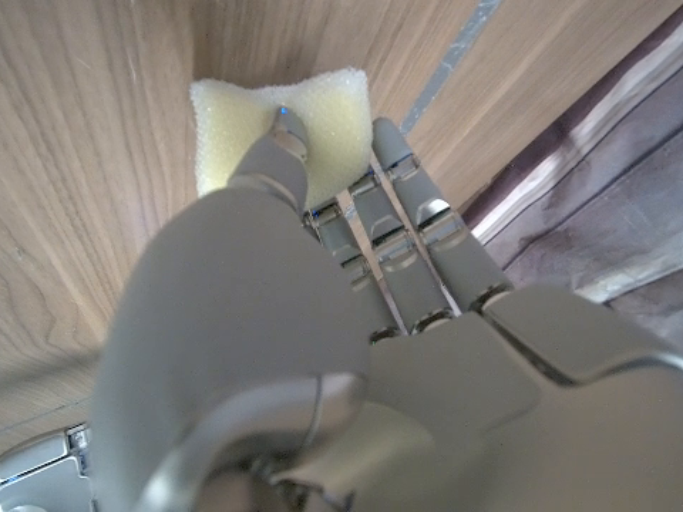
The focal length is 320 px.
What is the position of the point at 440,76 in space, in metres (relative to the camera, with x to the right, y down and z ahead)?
(0.075, -0.124, 0.236)

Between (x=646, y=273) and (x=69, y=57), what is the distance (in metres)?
0.544

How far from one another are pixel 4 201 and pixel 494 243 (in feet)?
1.795

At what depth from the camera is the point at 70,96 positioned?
146 mm

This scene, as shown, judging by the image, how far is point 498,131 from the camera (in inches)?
14.08

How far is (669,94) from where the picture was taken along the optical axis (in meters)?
0.330

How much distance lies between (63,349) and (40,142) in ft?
0.914

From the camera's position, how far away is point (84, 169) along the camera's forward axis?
0.180 meters

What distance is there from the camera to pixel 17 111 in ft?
0.471

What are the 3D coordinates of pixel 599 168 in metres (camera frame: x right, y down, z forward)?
(0.331, -0.103, 0.387)

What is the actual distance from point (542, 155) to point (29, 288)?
0.568m

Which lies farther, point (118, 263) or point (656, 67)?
point (656, 67)

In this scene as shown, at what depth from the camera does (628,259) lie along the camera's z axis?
15.06 inches

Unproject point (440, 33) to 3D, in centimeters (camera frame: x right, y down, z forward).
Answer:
(6.4, -13.0, 20.2)

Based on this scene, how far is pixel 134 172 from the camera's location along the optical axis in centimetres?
19.5

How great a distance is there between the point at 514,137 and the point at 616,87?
0.388 feet

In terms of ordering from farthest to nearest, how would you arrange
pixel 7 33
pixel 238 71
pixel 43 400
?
pixel 43 400
pixel 238 71
pixel 7 33

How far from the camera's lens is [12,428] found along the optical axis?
49.5 cm

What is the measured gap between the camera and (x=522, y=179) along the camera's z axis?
1.508ft

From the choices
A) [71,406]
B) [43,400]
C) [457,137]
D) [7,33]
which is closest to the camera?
[7,33]

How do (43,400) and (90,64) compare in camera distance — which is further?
(43,400)

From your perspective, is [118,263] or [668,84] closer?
[118,263]
